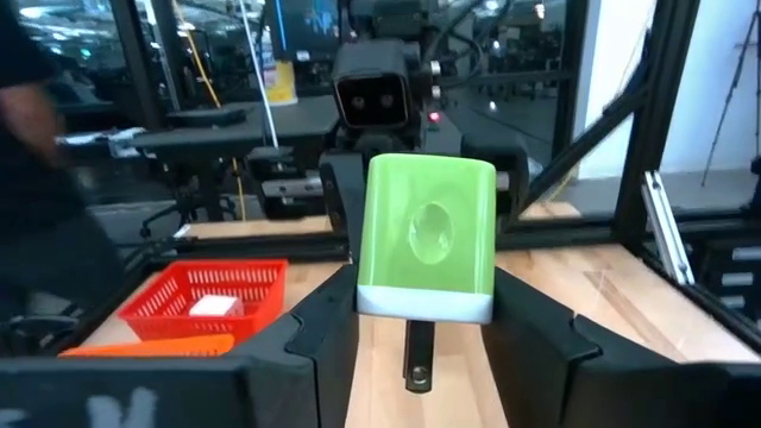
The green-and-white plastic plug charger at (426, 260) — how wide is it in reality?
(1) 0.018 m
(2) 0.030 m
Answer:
(2) 0.030 m
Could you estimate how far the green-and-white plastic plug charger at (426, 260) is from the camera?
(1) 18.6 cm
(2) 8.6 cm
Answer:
(2) 8.6 cm
